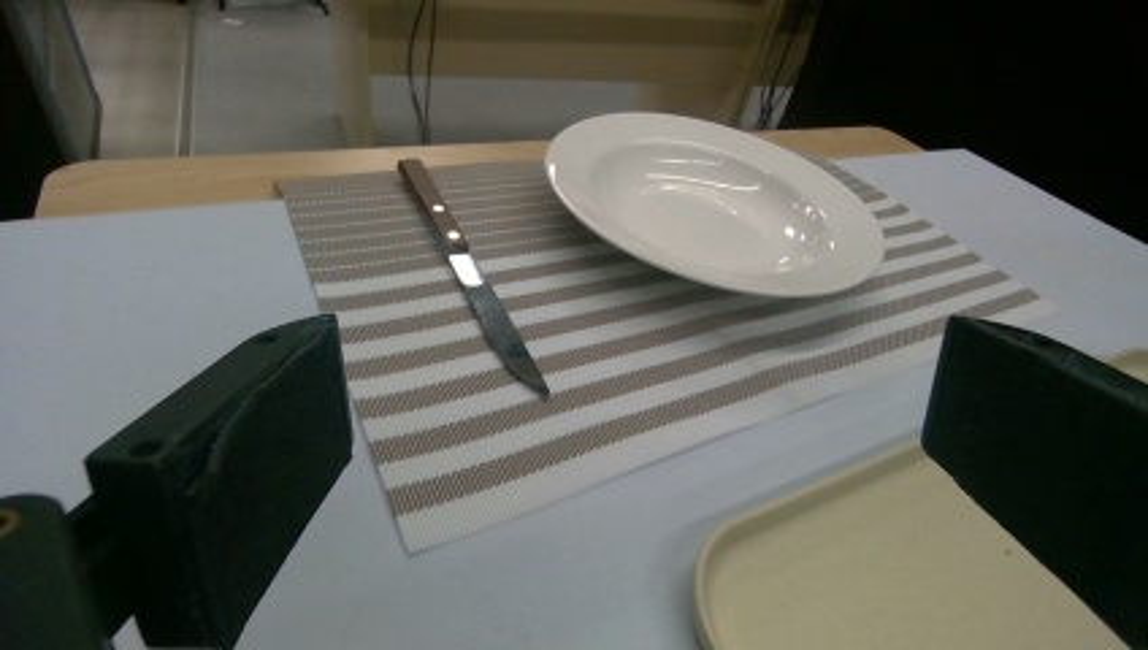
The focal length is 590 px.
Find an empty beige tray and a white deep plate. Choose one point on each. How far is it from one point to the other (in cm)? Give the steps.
Empty beige tray: at (878, 570), depth ≈ 22.1 cm
White deep plate: at (710, 199), depth ≈ 41.5 cm
Difference across the image ≈ 18.3 cm
Depth difference = 41.5 − 22.1 = 19.4 cm
Straight-line distance = √(difference across the image² + depth difference²) = √(18.3² + 19.4²) = 26.7 cm
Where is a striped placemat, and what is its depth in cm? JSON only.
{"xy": [637, 366], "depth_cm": 28.5}
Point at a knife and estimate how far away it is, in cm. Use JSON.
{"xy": [475, 277], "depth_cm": 31.0}
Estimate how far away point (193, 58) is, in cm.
206.8
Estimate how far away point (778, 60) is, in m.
1.838
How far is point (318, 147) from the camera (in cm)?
174.7
